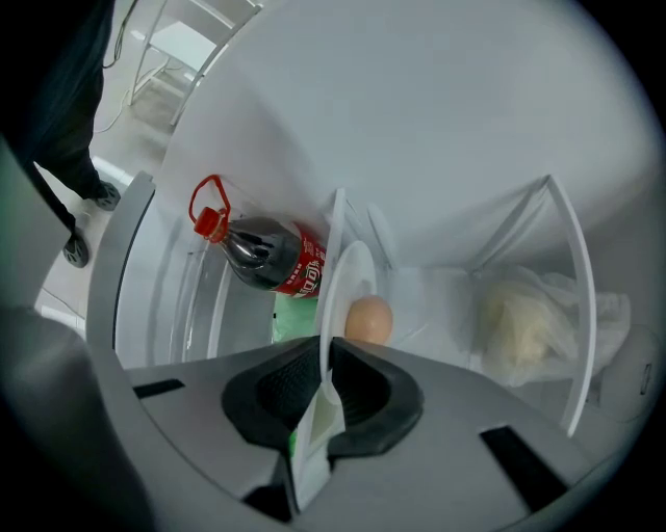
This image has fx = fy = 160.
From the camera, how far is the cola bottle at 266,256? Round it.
0.17 metres
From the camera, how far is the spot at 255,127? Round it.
0.09 metres
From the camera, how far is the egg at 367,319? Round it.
0.14 metres
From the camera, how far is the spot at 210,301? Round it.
0.19 metres
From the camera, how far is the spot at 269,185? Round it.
0.15 metres
